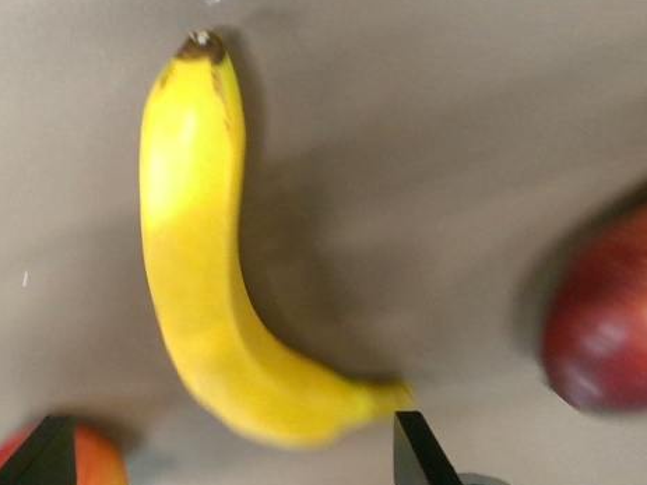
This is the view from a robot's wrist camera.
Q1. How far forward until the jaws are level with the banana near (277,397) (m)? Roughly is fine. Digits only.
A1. 0.06

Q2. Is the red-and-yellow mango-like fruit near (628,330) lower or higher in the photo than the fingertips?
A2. higher

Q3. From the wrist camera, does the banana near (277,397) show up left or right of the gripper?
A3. right

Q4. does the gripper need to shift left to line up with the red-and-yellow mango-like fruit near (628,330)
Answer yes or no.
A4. no

